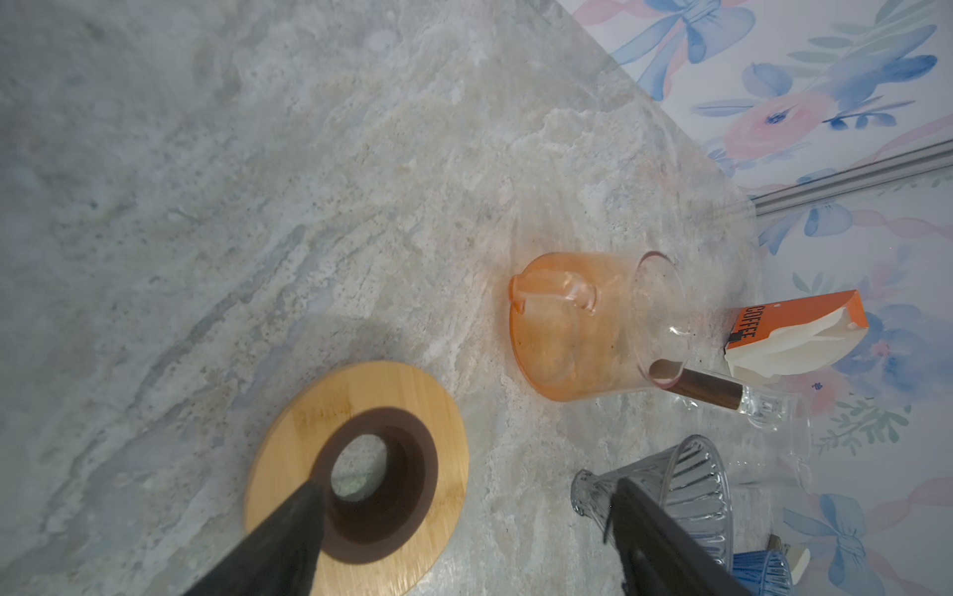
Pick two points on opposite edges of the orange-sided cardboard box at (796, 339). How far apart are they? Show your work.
True size ≈ 10.2 cm
Opposite edges: (787, 301), (804, 372)
Size in the image = √((804 - 787)² + (372 - 301)²) = 73 px
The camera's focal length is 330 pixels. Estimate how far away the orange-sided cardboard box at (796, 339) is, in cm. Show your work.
Depth = focal length × true size / size in the image = 330 × 10.2 / 73 = 46.1 cm
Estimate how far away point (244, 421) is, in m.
0.14
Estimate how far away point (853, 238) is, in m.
0.60
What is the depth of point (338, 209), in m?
0.18
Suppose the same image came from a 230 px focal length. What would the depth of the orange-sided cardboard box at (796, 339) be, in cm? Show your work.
Depth = focal length × true size / size in the image = 230 × 10.2 / 73 = 32.1 cm
